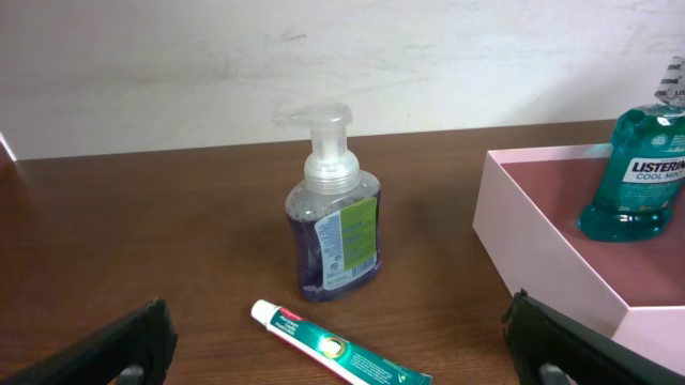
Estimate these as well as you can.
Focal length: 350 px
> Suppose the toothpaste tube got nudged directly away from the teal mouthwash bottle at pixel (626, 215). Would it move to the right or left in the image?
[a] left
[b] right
a
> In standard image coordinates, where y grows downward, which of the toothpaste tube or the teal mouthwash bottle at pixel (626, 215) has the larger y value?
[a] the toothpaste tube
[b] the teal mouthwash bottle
a
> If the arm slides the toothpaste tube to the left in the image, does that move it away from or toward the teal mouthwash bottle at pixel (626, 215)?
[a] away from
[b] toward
a
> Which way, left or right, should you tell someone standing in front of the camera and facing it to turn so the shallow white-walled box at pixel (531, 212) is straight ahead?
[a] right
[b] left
b
